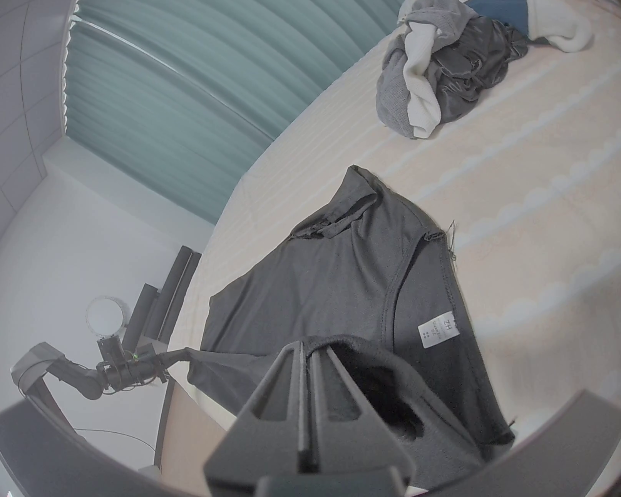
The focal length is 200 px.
What's the range from the camera to pixel (441,197), in metres? A rough figure will do.
0.2 meters.
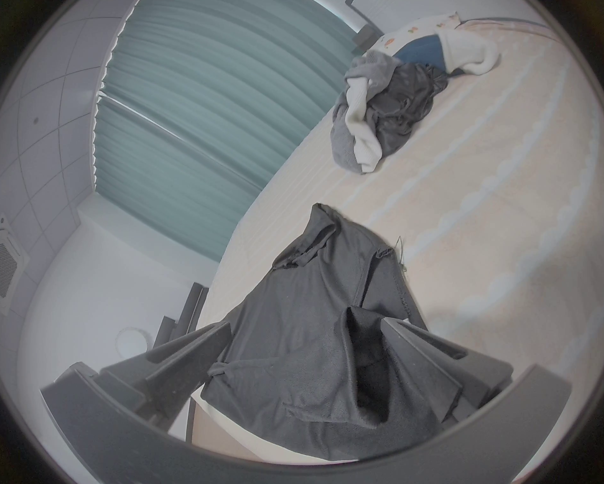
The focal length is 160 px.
What's the range from the camera to pixel (191,140)?
[A] 0.8 meters
[B] 0.3 meters
[C] 0.4 meters
[D] 1.3 meters
D
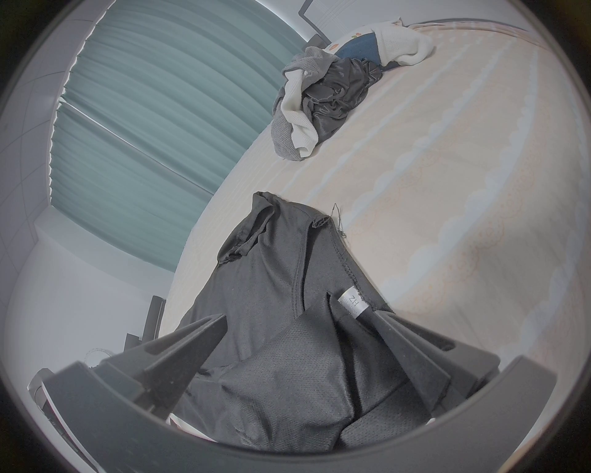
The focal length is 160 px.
What's the range from the camera to pixel (365,108)?
[A] 0.2 meters
[B] 0.4 meters
[C] 0.9 meters
[D] 1.8 meters
A
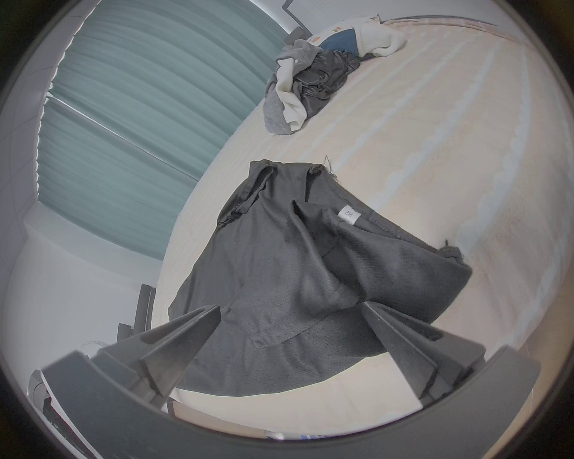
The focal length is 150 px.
What's the range from the camera to pixel (159,183)?
[A] 1.4 meters
[B] 0.6 meters
[C] 3.0 meters
[D] 0.3 meters
A
